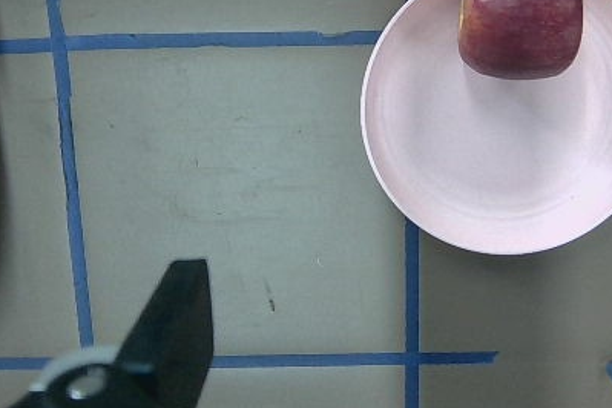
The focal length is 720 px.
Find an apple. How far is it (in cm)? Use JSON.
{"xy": [522, 2], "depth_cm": 40.5}
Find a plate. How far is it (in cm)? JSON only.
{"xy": [502, 166], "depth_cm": 50.1}
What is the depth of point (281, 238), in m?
0.513
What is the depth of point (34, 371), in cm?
53.2
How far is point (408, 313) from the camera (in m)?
0.524
